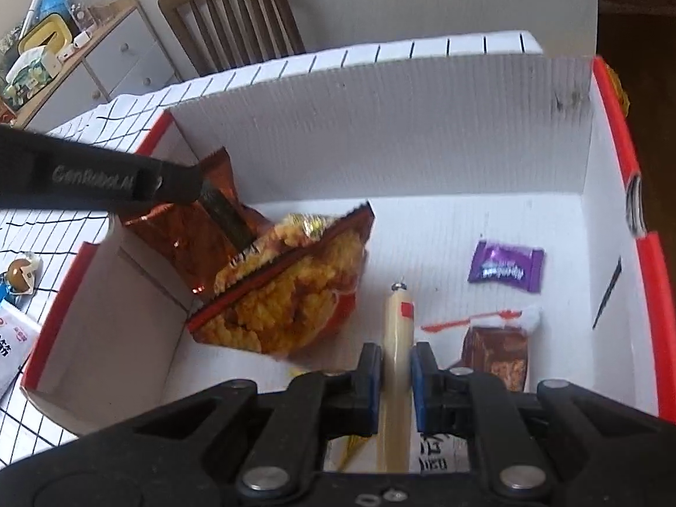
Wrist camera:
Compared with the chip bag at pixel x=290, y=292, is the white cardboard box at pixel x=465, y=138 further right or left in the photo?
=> right
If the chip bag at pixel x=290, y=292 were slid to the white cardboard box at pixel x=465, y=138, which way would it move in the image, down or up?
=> up
